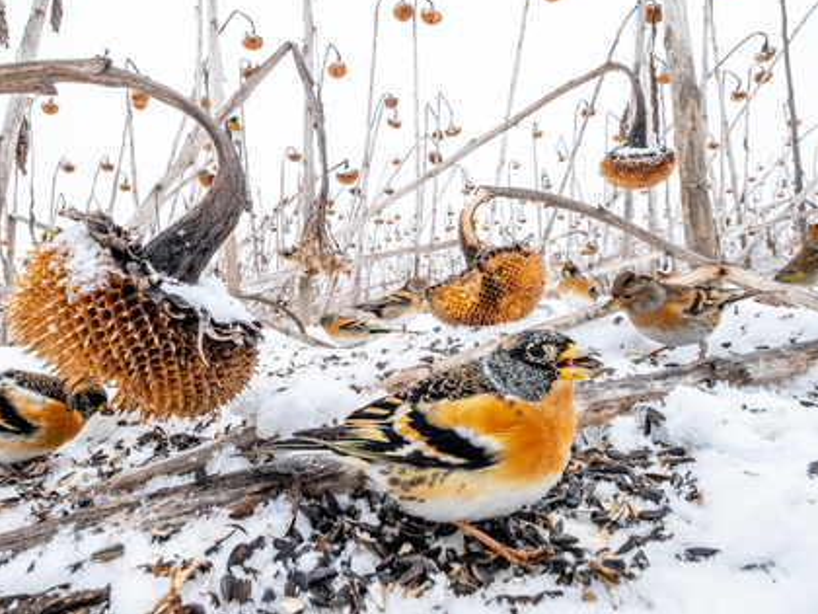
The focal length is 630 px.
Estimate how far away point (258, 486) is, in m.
0.301
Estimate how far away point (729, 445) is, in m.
0.313
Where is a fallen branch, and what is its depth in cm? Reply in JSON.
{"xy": [339, 476], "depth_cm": 30.9}
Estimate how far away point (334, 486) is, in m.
0.307
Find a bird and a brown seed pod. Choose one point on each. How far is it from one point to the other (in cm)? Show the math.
Bird: at (468, 435), depth ≈ 27.0 cm
Brown seed pod: at (129, 332), depth ≈ 26.3 cm
Gap in the image plane ≈ 15.1 cm
Depth gap = 27.0 - 26.3 = 0.7 cm
Total distance = sqrt(gap in the image plane^2 + depth gap^2) = sqrt(15.1^2 + 0.7^2) = 15.1 cm
